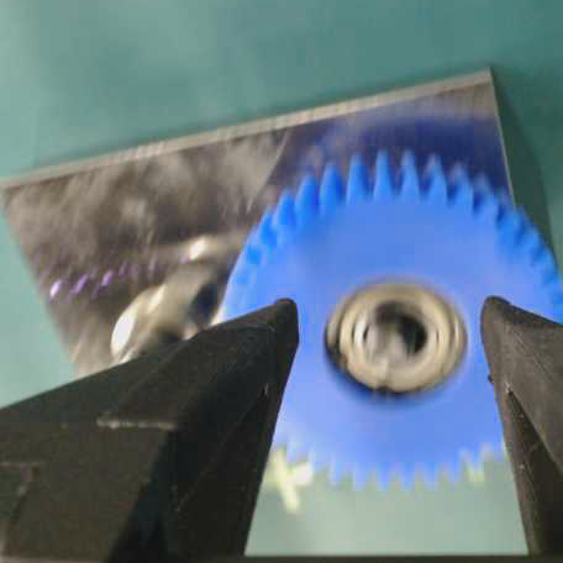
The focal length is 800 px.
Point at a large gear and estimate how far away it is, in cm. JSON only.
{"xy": [392, 359], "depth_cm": 20.2}
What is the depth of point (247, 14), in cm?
23.3
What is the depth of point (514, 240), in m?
0.191
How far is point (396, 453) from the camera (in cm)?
21.5
